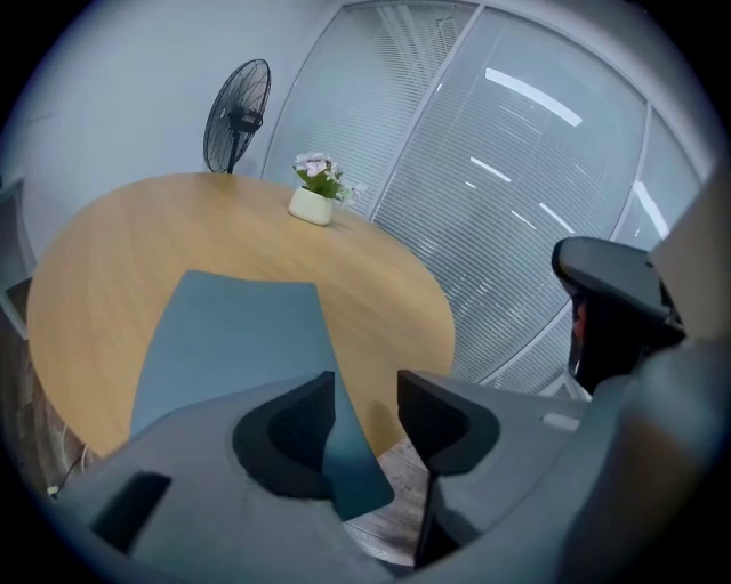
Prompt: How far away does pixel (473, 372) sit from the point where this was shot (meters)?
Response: 0.875 m

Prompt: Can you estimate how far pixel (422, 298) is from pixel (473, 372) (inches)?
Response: 34.2 in

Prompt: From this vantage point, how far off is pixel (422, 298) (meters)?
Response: 0.371 m

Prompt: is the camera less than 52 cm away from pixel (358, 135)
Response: No

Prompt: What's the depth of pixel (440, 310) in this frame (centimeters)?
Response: 36.5 cm

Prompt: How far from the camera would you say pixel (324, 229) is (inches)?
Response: 17.5 in

